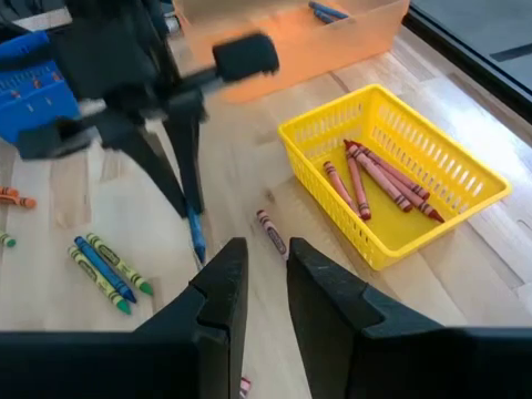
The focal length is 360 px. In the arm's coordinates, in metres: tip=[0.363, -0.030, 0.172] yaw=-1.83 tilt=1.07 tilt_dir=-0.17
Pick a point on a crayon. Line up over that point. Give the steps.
Crayon: pixel (195, 235)
Spot straight below the gripper: (294, 392)
Gap right in the picture ~ -0.063 m
Gap up in the picture ~ 0.098 m
Picture right, in the arm's axes = (cos(yaw), sin(yaw)) = (cos(-1.83), sin(-1.83)) = (-0.256, -0.967)
Picture up, in the arm's axes = (-sin(yaw), cos(yaw)) = (0.967, -0.256)
Move = gap right * picture right + gap up * picture up = -0.063 * (-0.256, -0.967) + 0.098 * (0.967, -0.256) = (0.111, 0.036) m
Target = tip + move = (0.363, -0.030) + (0.111, 0.036) = (0.474, 0.006) m
Distance to move = sqrt(0.111**2 + 0.036**2) = 0.117 m
Already lined up (within 0.02 m)? 0.117 >= 0.02, so no
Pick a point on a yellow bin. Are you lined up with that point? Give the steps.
Yellow bin: pixel (375, 183)
Spot straight below the gripper: (294, 392)
Gap right in the picture ~ 0.092 m
Gap up in the picture ~ 0.173 m
Picture right, in the arm's axes = (cos(yaw), sin(yaw)) = (cos(-1.83), sin(-1.83)) = (-0.256, -0.967)
Picture up, in the arm's axes = (-sin(yaw), cos(yaw)) = (0.967, -0.256)
Move = gap right * picture right + gap up * picture up = 0.092 * (-0.256, -0.967) + 0.173 * (0.967, -0.256) = (0.144, -0.133) m
Target = tip + move = (0.363, -0.030) + (0.144, -0.133) = (0.507, -0.163) m
Distance to move = sqrt(0.144**2 + (-0.133)**2) = 0.196 m
Lined up (within 0.02 m)? 0.196 >= 0.02, so no
